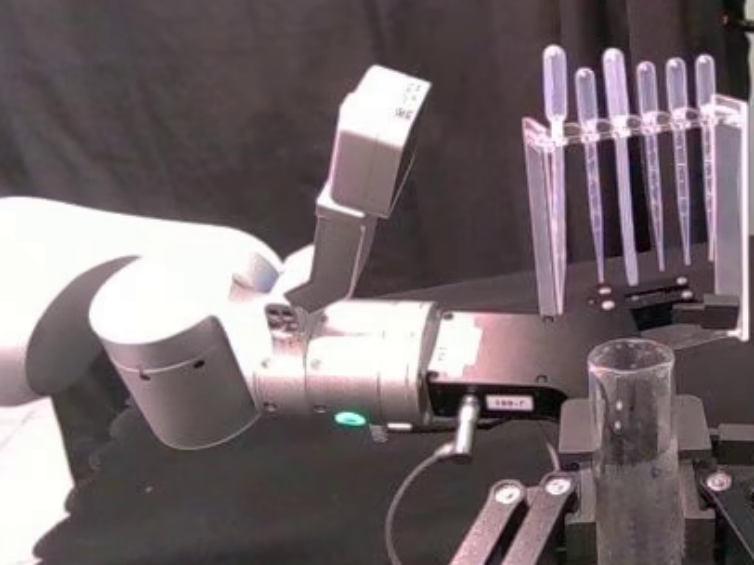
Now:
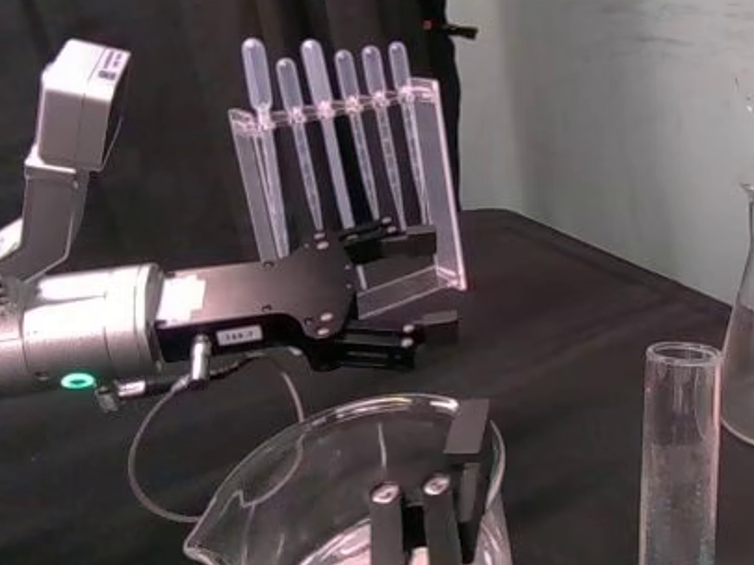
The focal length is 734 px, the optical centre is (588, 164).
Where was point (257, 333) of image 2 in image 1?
[527, 404]
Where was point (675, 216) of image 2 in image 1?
out of view
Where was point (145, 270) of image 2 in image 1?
[425, 310]
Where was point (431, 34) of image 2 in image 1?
[727, 29]
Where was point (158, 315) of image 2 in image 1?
[431, 364]
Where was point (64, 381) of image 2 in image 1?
[338, 417]
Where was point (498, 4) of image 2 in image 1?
out of view
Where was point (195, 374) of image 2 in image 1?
[460, 445]
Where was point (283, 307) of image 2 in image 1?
[558, 381]
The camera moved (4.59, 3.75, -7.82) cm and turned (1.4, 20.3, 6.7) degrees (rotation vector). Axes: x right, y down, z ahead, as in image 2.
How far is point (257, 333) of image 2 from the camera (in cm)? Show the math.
Match in image 1: (527, 404)
Lens distortion: small
Without the rotation = (527, 404) rotated by (-1.4, -20.3, -6.7) degrees = (278, 470)
Disparity in y = 470 - 333 = 137 px
Pixels from centre = 470 - 164 = 306 px
Depth = (focal length * move down - pixels from centre * move ahead) / disparity = (734 * 3.75 - 306 * (-7.82)) / 137 = (2752.5 - (-2392.92)) / 137 = 5145.42 / 137 = 37.6 cm
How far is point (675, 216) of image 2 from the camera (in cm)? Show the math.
Match in image 1: out of view, so can't triangulate
Depth by eye ≈ 106.5 cm
